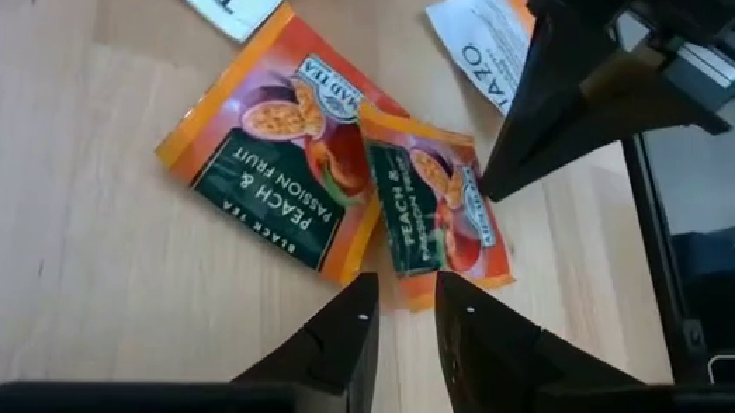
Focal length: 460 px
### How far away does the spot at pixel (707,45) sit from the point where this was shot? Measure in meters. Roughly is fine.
0.13

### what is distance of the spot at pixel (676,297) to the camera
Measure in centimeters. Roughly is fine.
25

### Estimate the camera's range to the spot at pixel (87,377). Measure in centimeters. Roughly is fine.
10

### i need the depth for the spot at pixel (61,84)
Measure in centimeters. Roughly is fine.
12

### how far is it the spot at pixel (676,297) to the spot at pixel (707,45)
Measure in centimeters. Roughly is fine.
17

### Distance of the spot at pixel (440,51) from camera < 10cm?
no

